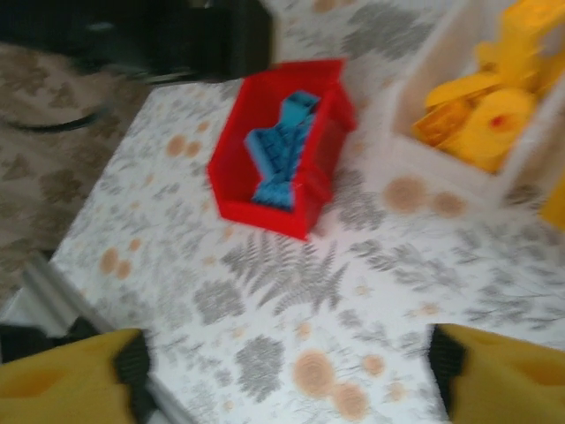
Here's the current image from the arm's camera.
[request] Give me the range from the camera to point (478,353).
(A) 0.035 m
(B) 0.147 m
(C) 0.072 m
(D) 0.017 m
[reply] C
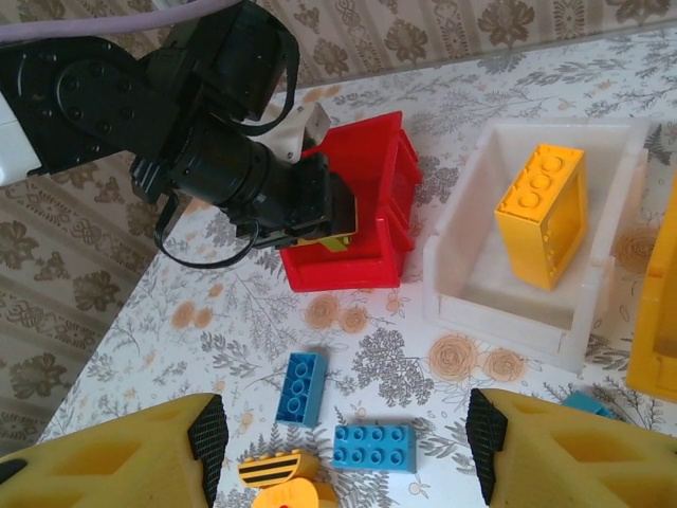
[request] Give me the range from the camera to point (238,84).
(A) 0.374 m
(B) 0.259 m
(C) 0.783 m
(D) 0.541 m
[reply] B
